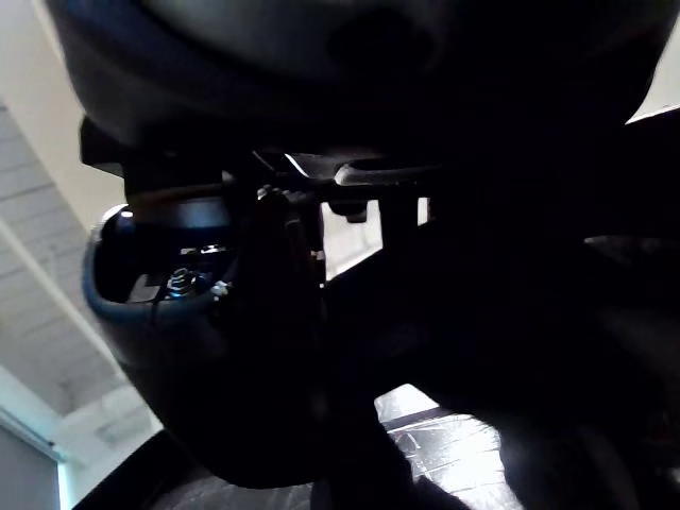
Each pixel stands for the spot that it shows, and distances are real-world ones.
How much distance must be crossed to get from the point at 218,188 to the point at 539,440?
0.356 feet

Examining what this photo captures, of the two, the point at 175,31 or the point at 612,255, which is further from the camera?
the point at 612,255

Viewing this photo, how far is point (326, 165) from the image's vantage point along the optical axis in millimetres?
72

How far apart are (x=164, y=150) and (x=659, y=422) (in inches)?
5.21

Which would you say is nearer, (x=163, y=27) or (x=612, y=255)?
(x=163, y=27)

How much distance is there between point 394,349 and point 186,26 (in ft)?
0.27

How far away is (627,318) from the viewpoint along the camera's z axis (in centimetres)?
8.8

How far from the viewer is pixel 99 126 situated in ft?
0.21

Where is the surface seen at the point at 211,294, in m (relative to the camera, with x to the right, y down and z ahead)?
(-0.024, 0.006, 0.057)

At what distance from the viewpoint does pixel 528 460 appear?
0.09m

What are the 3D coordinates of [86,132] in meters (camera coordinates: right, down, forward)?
(-0.055, -0.027, 0.068)

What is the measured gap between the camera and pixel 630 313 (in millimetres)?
88

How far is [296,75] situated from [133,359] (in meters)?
0.06

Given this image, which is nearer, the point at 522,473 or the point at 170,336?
the point at 170,336

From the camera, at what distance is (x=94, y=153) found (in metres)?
0.07

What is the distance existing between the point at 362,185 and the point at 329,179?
15mm

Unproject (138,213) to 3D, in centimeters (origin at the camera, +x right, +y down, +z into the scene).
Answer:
(-4.3, -1.0, 6.7)

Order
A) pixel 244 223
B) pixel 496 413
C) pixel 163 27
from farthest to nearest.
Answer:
1. pixel 496 413
2. pixel 244 223
3. pixel 163 27

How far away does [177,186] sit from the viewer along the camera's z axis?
2.52 inches

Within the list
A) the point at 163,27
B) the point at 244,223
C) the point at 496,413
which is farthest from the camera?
the point at 496,413

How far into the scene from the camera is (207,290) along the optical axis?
57 millimetres

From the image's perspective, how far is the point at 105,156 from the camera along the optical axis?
6.8 cm
